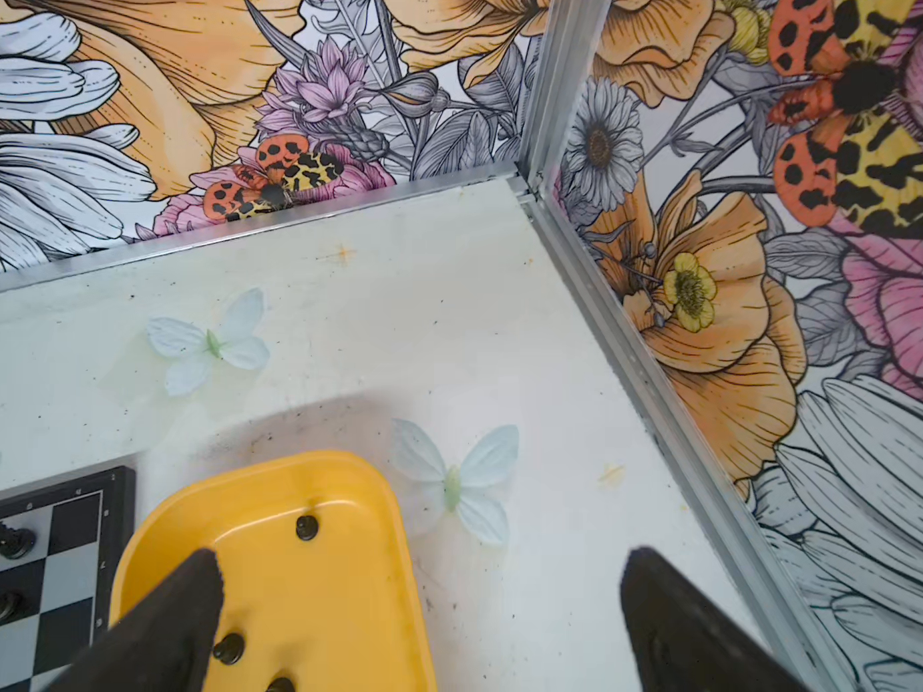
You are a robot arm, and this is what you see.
In the camera image, does the black pawn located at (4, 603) fail to be on the gripper's left?
no
Does the left side of the frame lie nearer to the black pawn than the right side does?
yes
